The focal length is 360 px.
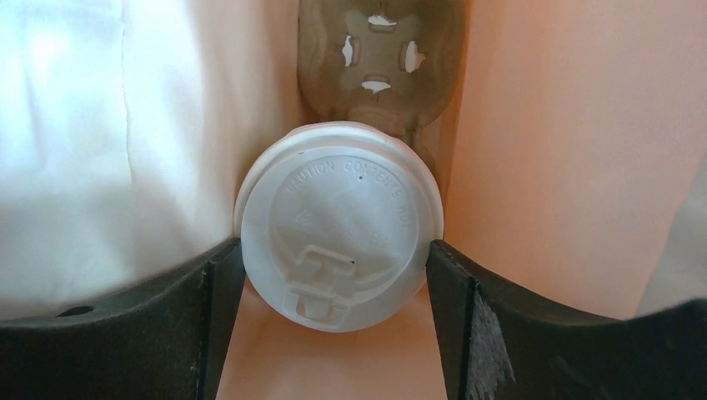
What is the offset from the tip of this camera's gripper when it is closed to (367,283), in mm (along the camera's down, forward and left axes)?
(14, -6, -13)

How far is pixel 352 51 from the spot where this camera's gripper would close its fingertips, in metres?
0.09

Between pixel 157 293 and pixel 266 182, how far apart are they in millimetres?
52

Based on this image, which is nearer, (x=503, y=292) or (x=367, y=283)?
(x=503, y=292)

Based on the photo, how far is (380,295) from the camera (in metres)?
0.14

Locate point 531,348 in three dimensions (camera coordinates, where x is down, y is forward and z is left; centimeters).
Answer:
(2.6, 6.3, -3.1)

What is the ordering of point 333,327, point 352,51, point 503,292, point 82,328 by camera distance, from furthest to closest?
point 352,51
point 333,327
point 503,292
point 82,328

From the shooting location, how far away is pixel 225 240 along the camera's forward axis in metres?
0.14

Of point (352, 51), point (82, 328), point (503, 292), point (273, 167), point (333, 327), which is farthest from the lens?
point (352, 51)

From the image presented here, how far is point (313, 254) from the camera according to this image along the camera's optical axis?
0.14m

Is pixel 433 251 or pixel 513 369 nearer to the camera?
pixel 513 369

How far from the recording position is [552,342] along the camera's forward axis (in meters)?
0.06

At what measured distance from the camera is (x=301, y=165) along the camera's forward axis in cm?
12.3

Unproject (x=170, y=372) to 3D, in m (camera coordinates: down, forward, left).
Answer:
(0.040, 0.084, 0.043)

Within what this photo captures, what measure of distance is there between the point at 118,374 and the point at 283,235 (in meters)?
0.07

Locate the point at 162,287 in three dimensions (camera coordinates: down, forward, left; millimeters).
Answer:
(21, 91, 49)

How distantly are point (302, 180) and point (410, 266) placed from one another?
2.07 inches

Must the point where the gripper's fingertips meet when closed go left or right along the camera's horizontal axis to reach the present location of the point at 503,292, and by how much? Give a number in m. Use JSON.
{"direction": "right", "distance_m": 0.044}

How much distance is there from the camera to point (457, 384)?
0.10m

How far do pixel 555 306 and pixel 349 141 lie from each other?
2.94 inches

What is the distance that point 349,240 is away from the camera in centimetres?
13.5

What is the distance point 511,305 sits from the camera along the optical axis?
0.08 meters

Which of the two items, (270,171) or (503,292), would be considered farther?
(270,171)

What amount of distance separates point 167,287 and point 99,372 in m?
0.03

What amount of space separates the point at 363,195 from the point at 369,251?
0.076 ft

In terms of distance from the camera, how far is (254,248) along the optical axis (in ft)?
0.44

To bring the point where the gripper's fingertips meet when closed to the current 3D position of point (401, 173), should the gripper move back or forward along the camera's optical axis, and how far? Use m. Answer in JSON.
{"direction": "back", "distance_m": 0.027}
